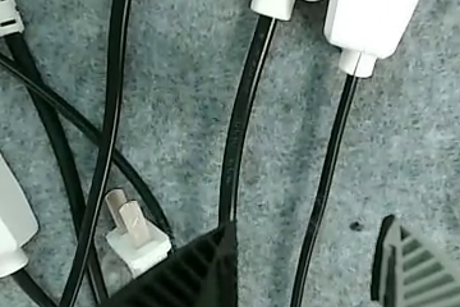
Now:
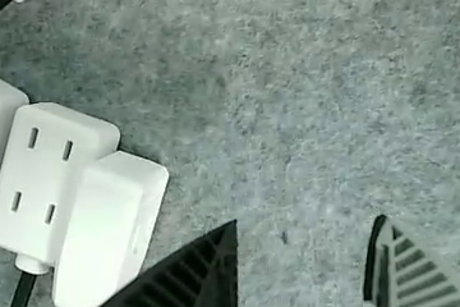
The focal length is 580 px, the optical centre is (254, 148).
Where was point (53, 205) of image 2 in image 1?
out of view
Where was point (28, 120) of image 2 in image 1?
out of view
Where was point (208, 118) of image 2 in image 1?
out of view
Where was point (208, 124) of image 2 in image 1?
out of view
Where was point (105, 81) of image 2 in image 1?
out of view
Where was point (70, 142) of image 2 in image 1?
out of view
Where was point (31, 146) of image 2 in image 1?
out of view
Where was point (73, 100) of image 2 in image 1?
out of view
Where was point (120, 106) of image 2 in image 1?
out of view
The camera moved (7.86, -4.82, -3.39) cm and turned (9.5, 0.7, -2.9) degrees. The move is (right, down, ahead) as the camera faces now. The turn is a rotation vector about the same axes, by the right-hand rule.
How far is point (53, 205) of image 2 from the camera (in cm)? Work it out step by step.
In image 1: out of view, so can't triangulate
Depth ≈ 18.1 cm
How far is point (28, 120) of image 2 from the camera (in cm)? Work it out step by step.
In image 1: out of view, so can't triangulate
Depth ≈ 17.8 cm
